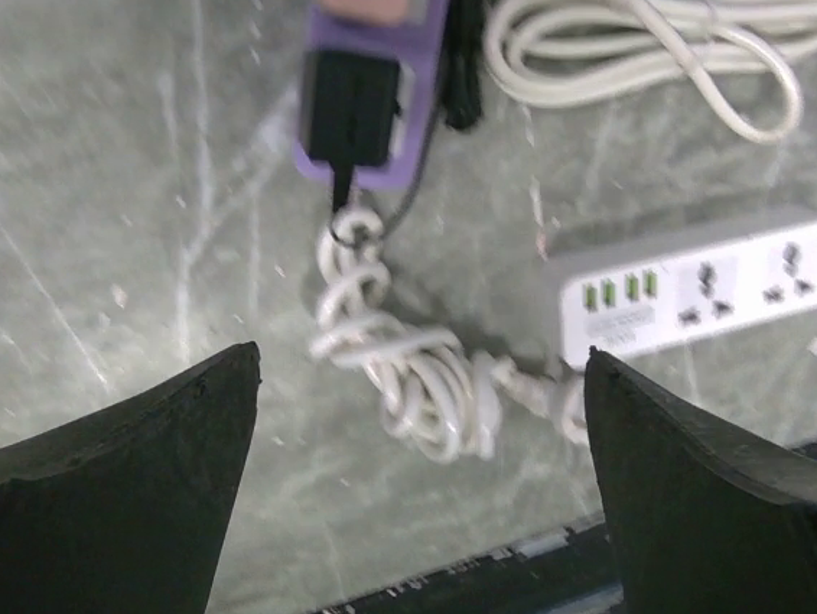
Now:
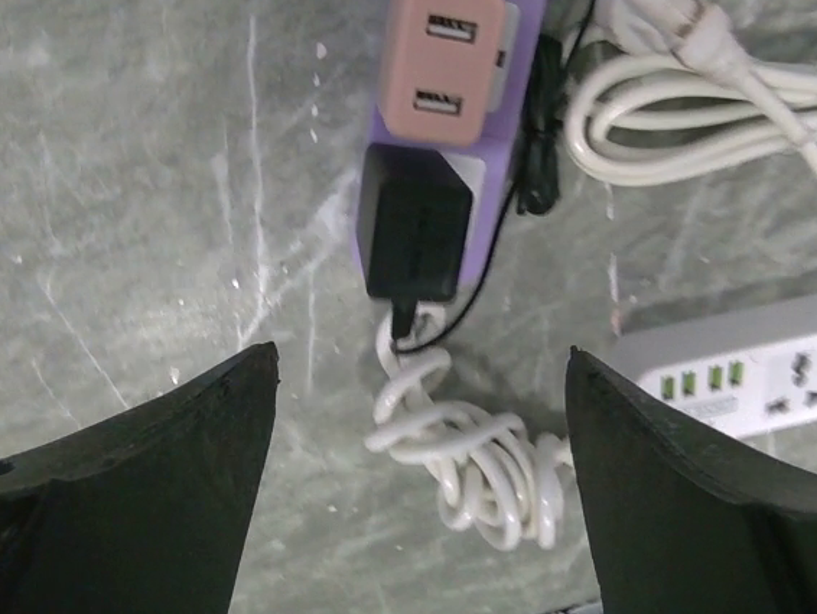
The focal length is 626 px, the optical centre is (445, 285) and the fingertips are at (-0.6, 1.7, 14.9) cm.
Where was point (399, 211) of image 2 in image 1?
[336, 79]
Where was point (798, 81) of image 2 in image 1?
[682, 7]
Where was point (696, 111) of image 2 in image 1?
[599, 39]
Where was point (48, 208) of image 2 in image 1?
out of view
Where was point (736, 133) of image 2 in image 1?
[635, 59]
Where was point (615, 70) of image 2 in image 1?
out of view
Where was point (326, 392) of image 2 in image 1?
[270, 315]
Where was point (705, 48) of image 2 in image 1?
out of view
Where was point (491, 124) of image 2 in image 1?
[417, 35]
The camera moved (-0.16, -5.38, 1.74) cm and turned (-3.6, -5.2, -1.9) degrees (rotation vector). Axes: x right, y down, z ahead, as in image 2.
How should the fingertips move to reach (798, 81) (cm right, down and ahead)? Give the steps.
Same point in image 1: (682, 7)
Lens distortion: small
Corrected for the turn = (682, 7) rotated by (3.6, 5.2, 1.9) degrees = (769, -45)
Shift in y = -45 - 81 = -126 px
Pixels from centre = -45 - 285 = -330 px
Depth = (focal length · move down - pixels from centre · move ahead) / shift = (626 · (-5.38) - (-330) · 1.74) / (-126) = (-3367.88 - (-574.2)) / (-126) = -2793.68 / (-126) = 22.2 cm
Right of the camera ≈ 12.7 cm
Down from the camera ≈ -7.3 cm
Offset = (right, down, depth) - fingertips = (12.7, -7.3, 22.2) - (-0.6, 1.7, 14.9) = (13.3, -9.0, 7.3) cm
Is that point where the fingertips would close? no
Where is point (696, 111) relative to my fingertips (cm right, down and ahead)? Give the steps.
Same point in image 1: (599, 39)
Lens distortion: small
Corrected for the turn = (599, 39) rotated by (3.6, 5.2, 1.9) degrees = (675, -9)
Shift in y = -9 - 111 = -120 px
Pixels from centre = -9 - 285 = -294 px
Depth = (focal length · move down - pixels from centre · move ahead) / shift = (626 · (-5.38) - (-294) · 1.74) / (-120) = (-3367.88 - (-511.56)) / (-120) = -2856.32 / (-120) = 23.8 cm
Right of the camera = (x - centre x) · depth / focal length = (696 - 445) · 23.8 / 626 = 9.5 cm
Down from the camera = (y - centre y) · depth / focal length = (111 - 285) · 23.8 / 626 = -6.6 cm
Offset = (right, down, depth) - fingertips = (9.5, -6.6, 23.8) - (-0.6, 1.7, 14.9) = (10.1, -8.3, 8.9) cm
Is that point where the fingertips would close? no
